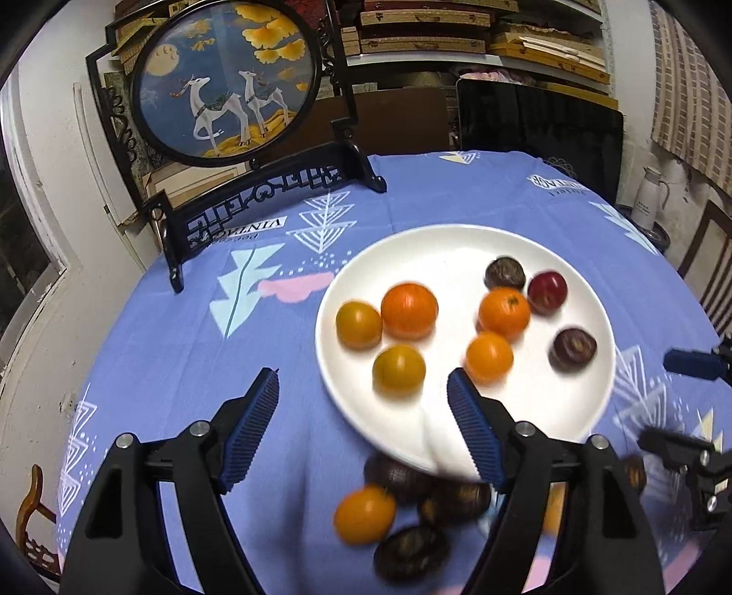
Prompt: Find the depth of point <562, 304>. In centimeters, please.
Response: 20.7 cm

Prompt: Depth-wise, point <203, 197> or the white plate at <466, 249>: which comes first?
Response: the white plate at <466, 249>

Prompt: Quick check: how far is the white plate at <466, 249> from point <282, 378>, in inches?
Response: 9.0 in

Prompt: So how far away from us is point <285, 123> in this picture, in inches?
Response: 14.8 in

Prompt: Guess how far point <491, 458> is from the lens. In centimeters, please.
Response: 6.9 cm

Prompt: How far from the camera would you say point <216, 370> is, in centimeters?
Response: 24.3 cm

